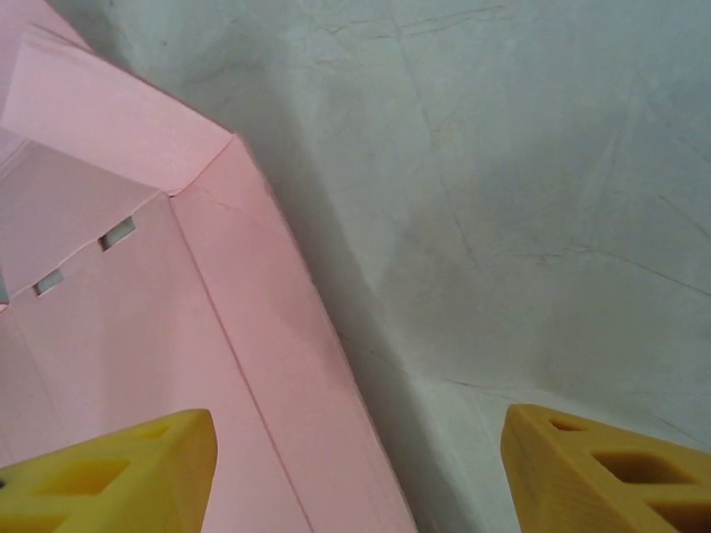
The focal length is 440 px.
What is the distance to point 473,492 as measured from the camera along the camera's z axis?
0.11 meters

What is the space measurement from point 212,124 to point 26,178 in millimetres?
97

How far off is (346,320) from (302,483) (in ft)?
0.18

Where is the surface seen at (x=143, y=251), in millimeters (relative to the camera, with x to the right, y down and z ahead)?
(-69, -6, 146)

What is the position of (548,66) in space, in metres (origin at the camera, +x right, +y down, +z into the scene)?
(0.043, -0.044, 0.093)

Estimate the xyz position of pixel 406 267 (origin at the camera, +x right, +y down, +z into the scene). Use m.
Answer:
(0.014, 0.000, 0.112)

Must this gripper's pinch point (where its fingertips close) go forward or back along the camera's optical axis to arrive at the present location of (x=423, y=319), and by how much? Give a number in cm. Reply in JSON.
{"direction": "forward", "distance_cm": 2.0}

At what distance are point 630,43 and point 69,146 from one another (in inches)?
5.18

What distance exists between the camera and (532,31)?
0.09 m

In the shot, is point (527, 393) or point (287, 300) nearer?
point (527, 393)

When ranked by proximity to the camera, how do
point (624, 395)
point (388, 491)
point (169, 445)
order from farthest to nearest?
point (388, 491) → point (624, 395) → point (169, 445)

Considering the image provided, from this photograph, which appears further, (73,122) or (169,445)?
(73,122)

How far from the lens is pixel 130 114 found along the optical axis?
0.11 meters

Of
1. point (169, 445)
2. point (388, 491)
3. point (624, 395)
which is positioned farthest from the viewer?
point (388, 491)

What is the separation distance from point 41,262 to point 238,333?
0.09 metres

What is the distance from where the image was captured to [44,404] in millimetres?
179

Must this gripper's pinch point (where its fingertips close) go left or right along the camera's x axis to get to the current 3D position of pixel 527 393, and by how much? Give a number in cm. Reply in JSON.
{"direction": "right", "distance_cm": 4.1}

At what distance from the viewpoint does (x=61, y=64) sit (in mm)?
91

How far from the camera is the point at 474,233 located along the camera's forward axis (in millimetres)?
104

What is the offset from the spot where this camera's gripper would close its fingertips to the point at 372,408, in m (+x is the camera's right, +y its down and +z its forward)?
(0.005, 0.004, 0.029)

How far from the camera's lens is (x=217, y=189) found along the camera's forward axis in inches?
5.13

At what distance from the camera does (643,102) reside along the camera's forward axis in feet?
0.29

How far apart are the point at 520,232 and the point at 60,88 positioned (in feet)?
0.35

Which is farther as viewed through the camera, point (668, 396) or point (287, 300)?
point (287, 300)

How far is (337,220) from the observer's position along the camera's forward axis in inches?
4.63

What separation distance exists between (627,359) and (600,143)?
0.156 ft

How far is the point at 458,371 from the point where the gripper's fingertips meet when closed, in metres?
0.03
